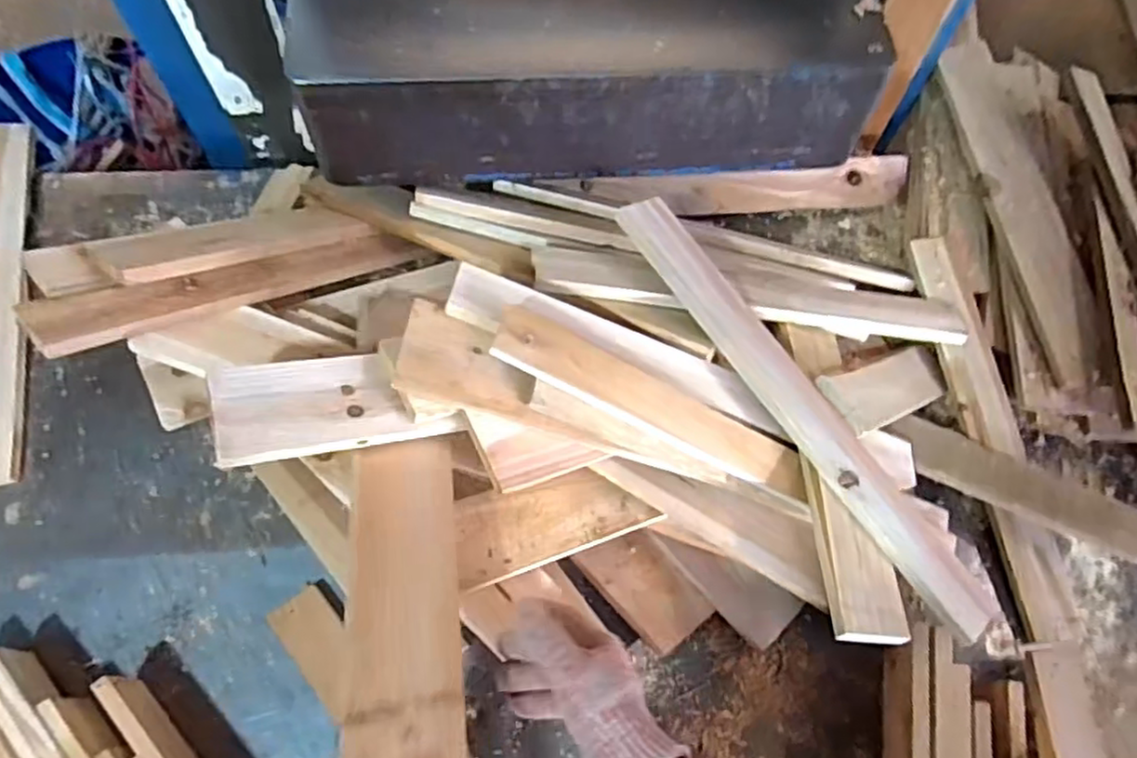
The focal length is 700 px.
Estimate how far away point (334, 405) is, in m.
0.56
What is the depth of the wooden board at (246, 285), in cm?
64.0
